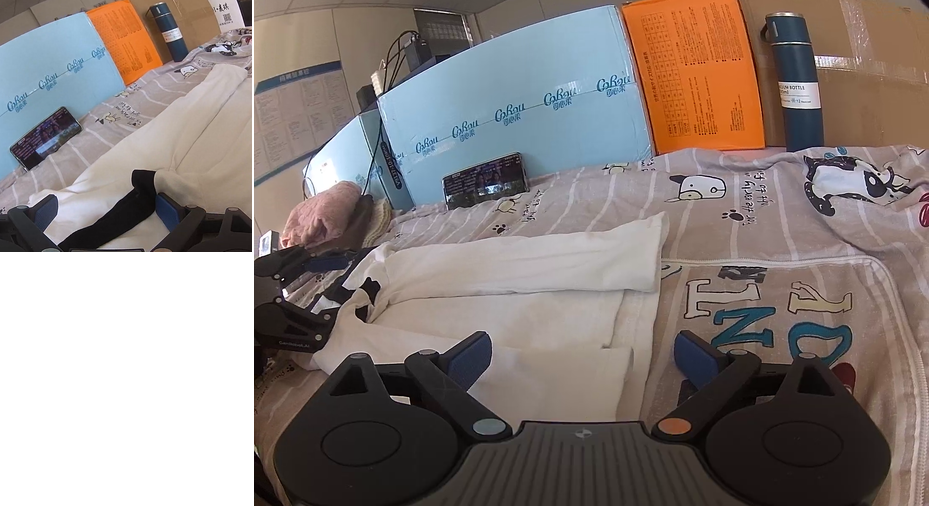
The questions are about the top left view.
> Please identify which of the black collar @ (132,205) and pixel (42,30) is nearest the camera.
The black collar @ (132,205).
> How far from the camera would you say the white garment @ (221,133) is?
About 19.1 cm.
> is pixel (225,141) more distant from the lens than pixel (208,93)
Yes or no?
No.
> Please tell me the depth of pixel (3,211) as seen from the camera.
About 25.8 cm.
